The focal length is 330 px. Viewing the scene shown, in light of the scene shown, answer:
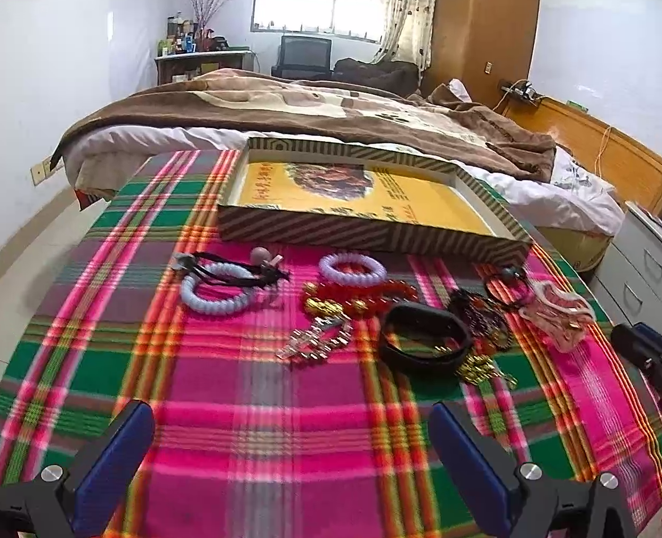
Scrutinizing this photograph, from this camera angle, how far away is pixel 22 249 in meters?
0.946

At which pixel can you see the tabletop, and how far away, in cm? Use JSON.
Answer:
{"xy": [243, 466], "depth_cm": 13.2}

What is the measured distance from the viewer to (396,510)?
4.93 inches

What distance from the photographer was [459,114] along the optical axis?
164.3 cm

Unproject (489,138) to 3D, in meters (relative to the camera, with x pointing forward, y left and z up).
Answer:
(1.427, -0.806, 0.670)

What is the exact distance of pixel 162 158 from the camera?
1.450ft

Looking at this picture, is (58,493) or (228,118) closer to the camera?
(58,493)

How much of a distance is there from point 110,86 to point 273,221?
81.98 inches

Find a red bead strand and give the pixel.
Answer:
(371, 295)

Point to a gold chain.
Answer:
(483,368)

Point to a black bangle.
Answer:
[425,338]

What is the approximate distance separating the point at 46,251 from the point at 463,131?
1.985 meters

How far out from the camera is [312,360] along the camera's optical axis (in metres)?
0.193

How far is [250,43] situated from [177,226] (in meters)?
2.877

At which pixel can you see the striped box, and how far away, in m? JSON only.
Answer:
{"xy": [371, 237], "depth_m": 0.289}

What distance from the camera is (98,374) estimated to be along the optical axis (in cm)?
15.3

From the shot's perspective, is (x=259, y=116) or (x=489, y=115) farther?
(x=489, y=115)

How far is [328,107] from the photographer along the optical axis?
1.113 m

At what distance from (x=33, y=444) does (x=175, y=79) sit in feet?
9.294

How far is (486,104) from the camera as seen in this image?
194.9 cm

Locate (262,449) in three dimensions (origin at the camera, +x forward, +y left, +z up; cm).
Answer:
(14.2, 3.2, -8.9)

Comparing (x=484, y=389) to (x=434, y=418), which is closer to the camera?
(x=434, y=418)
